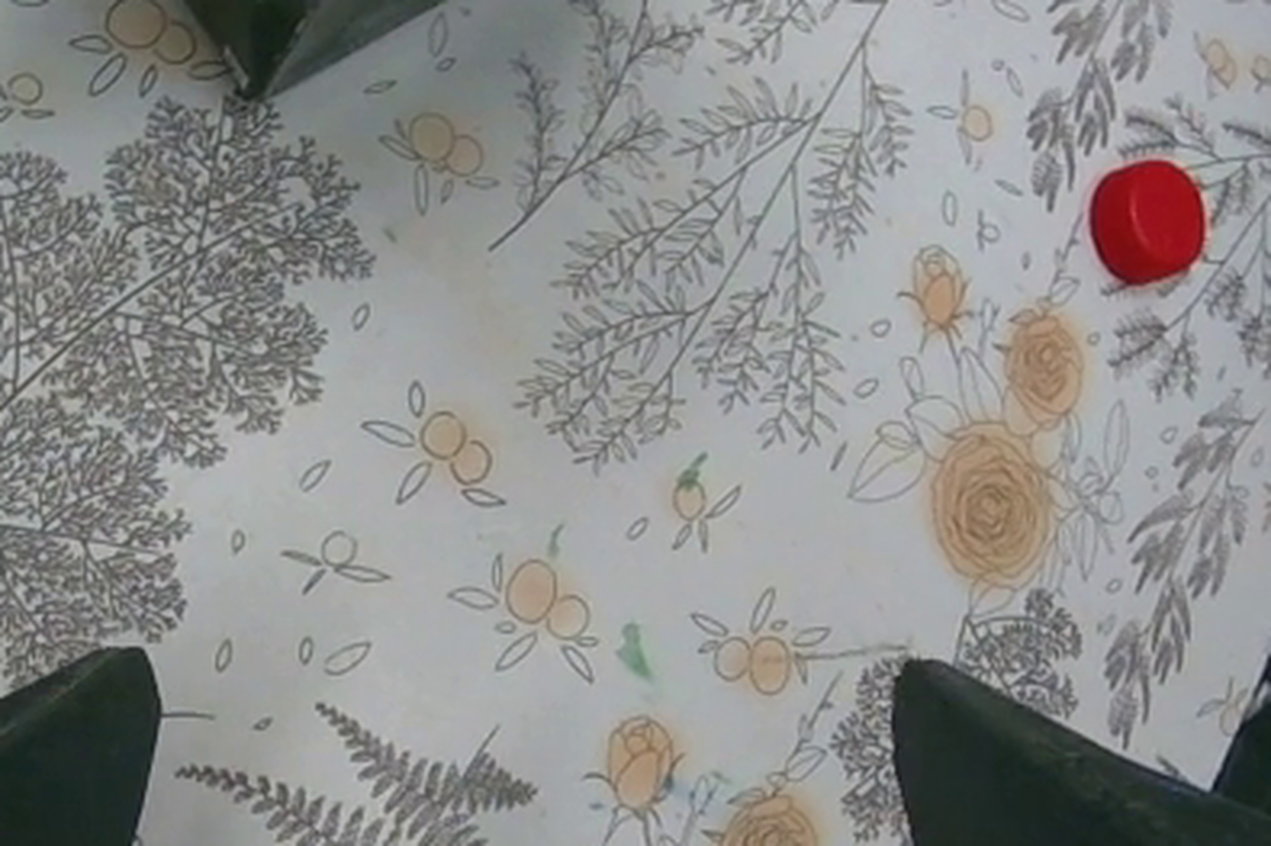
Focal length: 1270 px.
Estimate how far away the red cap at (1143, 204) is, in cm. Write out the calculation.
Real size: about 3.1 cm
Endpoints: (1130, 164), (1167, 277)
Apparent size = sqrt((1167 - 1130)^2 + (277 - 164)^2) = 119 px
Depth = focal length * real size / apparent size = 1270 * 3.1 / 119 = 33.1 cm
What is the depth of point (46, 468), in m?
0.223
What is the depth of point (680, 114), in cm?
28.3
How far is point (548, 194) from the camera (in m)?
0.268
